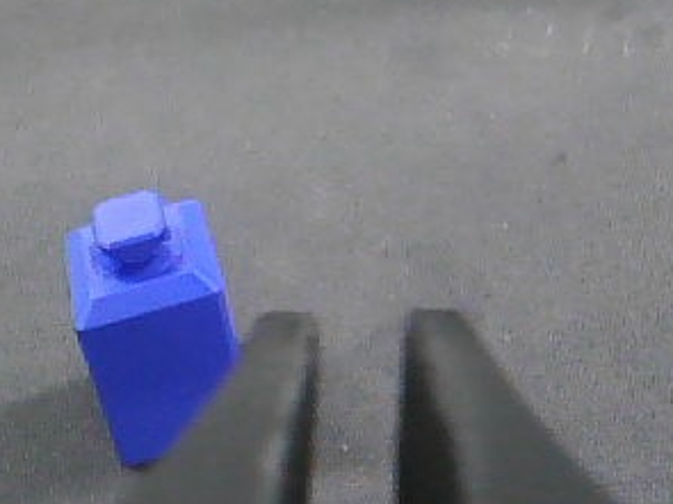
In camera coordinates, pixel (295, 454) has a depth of 98 mm.
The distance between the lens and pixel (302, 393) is 106 mm.
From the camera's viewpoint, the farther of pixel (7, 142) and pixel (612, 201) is pixel (7, 142).
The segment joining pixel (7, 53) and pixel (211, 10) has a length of 107 mm.
